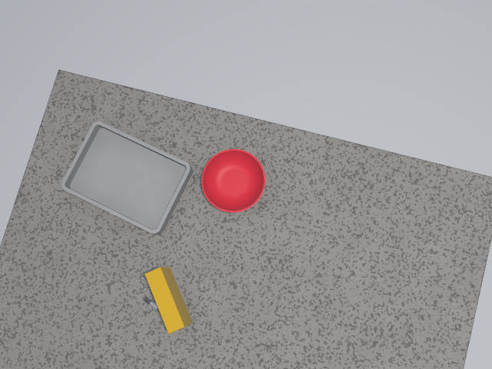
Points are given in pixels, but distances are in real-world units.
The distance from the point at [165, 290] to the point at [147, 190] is 22.1 cm.
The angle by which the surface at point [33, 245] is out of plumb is 90 degrees.
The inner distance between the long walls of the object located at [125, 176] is 14.0 cm.
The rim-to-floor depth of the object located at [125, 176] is 2.5 cm.
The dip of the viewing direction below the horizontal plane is 80 degrees.
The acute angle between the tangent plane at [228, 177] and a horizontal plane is 0 degrees.
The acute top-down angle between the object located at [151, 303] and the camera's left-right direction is 34 degrees.
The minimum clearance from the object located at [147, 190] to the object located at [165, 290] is 6.9 cm.
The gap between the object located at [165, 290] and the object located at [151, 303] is 1.2 cm.
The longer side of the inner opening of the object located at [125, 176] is 20.7 cm.
